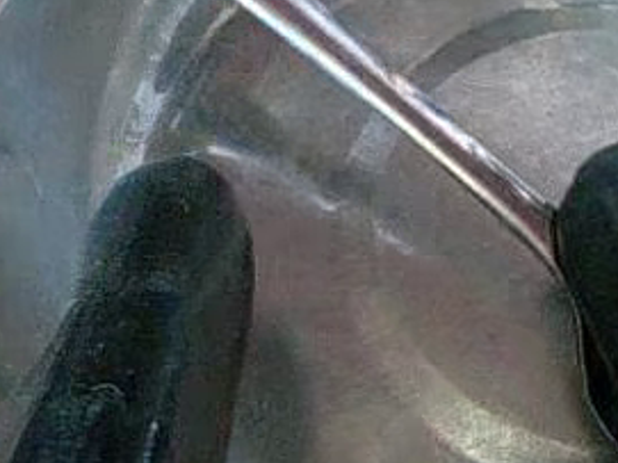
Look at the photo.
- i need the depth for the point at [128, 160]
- It's about 13.9 centimeters away.
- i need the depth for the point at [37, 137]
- It's about 13.1 centimeters away.
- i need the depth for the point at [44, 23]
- It's about 13.3 centimeters away.
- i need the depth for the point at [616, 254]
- It's about 8.7 centimeters away.
